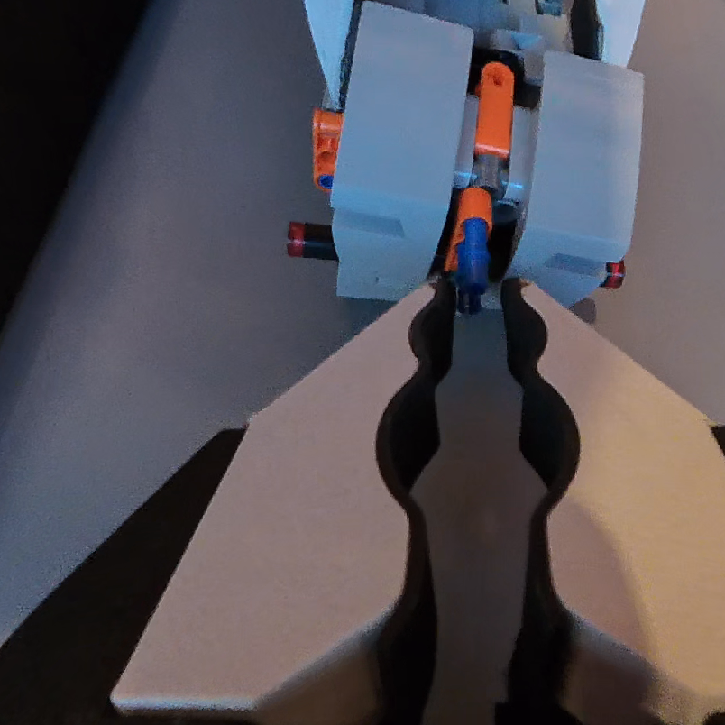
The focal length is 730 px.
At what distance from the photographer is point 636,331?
0.192m

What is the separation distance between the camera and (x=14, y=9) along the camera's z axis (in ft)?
0.661

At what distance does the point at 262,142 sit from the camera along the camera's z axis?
0.704 ft

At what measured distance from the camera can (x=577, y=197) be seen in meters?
0.145

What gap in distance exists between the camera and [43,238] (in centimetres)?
19.2

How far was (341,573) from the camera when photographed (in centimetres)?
7.8

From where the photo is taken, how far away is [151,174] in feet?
0.677

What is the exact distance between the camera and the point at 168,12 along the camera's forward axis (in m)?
0.236

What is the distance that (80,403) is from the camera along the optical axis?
174 millimetres
